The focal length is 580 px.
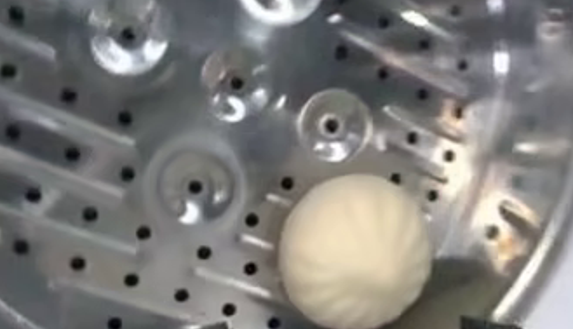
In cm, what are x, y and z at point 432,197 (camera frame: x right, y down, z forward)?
(7.6, 1.7, 29.3)

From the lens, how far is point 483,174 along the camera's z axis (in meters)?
0.286

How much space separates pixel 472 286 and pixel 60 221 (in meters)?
0.189

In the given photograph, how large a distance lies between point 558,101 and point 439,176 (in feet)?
0.219

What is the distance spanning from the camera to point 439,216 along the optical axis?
29.0 cm

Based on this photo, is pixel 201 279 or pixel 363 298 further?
pixel 201 279

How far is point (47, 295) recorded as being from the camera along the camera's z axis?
26.3 cm

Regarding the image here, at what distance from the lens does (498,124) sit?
28.7 centimetres

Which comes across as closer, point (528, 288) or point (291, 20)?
point (528, 288)

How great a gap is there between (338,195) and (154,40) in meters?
0.105

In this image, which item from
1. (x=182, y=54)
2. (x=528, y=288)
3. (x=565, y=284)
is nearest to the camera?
(x=528, y=288)

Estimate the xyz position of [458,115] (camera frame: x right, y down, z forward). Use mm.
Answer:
(89, -25, 293)

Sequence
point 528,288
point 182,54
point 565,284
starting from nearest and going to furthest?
point 528,288 < point 182,54 < point 565,284

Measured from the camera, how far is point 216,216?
10.72 inches

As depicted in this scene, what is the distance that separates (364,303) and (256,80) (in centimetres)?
11.3

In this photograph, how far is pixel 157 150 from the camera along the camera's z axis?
0.263 meters

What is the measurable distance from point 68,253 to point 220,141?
8.5 cm

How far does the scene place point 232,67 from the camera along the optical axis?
0.266 metres

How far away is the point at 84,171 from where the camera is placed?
258 millimetres

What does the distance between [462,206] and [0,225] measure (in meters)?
0.216

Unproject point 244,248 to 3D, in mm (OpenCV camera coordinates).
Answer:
(-20, 41, 277)

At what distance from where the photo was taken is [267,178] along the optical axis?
10.82 inches

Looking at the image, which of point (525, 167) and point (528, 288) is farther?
point (525, 167)
